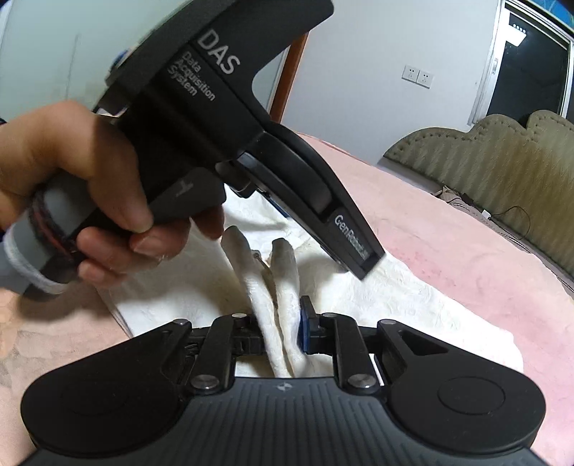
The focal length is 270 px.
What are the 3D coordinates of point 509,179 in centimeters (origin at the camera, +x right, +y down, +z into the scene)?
(122.4, -34.0, 105.9)

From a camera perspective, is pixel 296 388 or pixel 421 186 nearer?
pixel 296 388

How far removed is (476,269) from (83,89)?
1.185 m

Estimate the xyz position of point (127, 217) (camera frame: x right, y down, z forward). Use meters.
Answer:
(-0.060, -0.009, 0.090)

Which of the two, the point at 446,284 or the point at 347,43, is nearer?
the point at 446,284

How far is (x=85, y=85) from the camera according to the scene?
23.75 inches

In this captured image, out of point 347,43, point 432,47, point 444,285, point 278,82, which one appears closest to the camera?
point 444,285

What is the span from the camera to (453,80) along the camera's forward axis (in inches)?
43.14

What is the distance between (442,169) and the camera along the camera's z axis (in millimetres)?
1263

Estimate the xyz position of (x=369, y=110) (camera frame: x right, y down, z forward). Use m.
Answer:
(0.493, -0.777, 1.405)

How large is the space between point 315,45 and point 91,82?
1.379 metres

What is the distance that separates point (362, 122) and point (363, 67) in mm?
360

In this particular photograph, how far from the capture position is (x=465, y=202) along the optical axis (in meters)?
1.097

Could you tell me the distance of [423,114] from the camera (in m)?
1.253

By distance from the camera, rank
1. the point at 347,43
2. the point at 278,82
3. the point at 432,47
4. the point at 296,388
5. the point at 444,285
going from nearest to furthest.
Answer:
the point at 296,388 → the point at 444,285 → the point at 432,47 → the point at 347,43 → the point at 278,82

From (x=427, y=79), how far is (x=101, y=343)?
1706 millimetres

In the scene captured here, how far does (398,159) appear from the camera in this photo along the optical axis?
1.378 meters

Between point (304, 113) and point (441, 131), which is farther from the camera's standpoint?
point (304, 113)

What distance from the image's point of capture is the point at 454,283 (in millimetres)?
313

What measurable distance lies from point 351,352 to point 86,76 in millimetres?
1046

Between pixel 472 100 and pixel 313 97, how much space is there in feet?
3.266

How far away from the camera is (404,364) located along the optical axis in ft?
0.203

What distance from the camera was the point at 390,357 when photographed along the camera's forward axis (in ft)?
0.238
